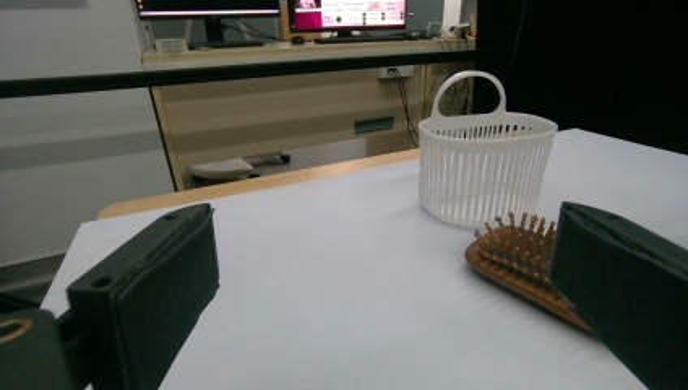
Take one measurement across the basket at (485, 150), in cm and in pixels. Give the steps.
Physical size ≈ 12.5 cm
Opposite edges: (419, 135), (545, 169)
Size in pixels = √((545 - 419)² + (169 - 135)²) = 131 px
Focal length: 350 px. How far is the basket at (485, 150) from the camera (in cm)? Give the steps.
Distance from the camera = focal length · physical size / size in pixels = 350 · 12.5 / 131 = 33.4 cm
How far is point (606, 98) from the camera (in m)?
1.330
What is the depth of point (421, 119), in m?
1.743
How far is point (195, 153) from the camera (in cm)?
140.6
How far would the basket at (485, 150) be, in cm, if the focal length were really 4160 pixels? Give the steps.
Distance from the camera = focal length · physical size / size in pixels = 4160 · 12.5 / 131 = 396.9 cm
